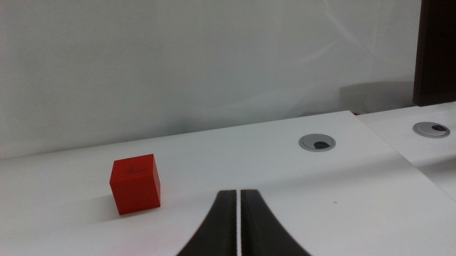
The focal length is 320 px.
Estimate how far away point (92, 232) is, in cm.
37.2
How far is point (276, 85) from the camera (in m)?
0.603
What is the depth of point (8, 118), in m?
0.543
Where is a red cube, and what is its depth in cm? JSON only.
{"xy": [133, 181], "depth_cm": 37.9}
